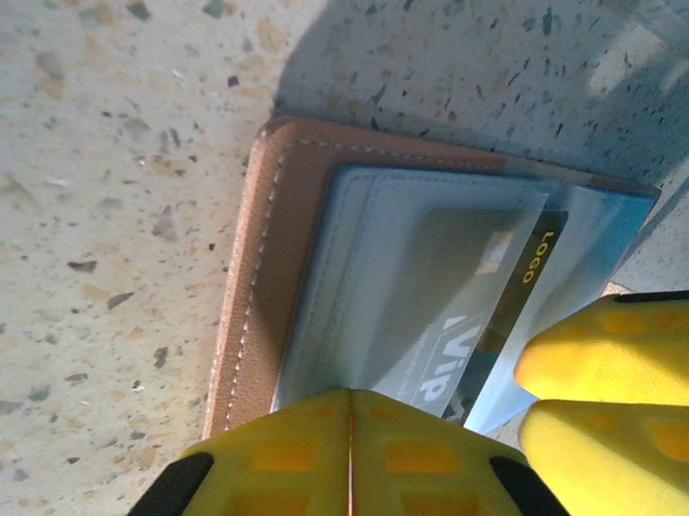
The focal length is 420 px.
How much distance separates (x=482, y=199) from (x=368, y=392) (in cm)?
4.6

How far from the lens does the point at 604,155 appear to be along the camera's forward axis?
0.12 metres

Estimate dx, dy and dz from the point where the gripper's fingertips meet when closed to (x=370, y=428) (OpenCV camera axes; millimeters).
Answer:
(3, -5, -22)

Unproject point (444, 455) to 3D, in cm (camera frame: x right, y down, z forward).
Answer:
(1.5, 3.0, 6.4)

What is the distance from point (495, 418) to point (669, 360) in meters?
0.07

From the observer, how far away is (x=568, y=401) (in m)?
0.10

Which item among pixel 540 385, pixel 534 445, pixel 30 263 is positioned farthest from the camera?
pixel 540 385

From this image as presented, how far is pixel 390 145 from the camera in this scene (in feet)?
0.23

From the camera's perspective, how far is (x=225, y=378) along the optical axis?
0.07 m

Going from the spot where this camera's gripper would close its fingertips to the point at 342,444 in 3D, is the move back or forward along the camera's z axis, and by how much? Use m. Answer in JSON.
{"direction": "back", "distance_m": 0.027}

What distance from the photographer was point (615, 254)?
147 millimetres

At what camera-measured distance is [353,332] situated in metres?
0.08

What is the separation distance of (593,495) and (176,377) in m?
0.09

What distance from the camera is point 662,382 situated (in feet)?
0.36

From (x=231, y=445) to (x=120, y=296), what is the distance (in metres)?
0.03

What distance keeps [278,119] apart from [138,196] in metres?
0.02

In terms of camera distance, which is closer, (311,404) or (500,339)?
(311,404)

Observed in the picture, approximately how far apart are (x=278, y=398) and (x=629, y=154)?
0.13m

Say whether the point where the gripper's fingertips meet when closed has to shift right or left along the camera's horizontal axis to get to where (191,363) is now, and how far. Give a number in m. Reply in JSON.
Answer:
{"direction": "left", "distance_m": 0.029}

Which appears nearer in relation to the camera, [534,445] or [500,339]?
[534,445]

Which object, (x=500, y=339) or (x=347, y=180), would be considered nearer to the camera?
(x=347, y=180)

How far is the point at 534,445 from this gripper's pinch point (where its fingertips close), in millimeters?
45

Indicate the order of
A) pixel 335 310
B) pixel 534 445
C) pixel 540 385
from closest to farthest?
pixel 335 310 < pixel 534 445 < pixel 540 385

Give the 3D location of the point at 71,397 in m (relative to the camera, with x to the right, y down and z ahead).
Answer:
(-0.042, 0.022, 0.065)

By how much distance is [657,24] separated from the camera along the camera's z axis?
0.11 metres

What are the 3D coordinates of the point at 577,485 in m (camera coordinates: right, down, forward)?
(0.050, 0.049, 0.089)

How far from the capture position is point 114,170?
0.172 ft
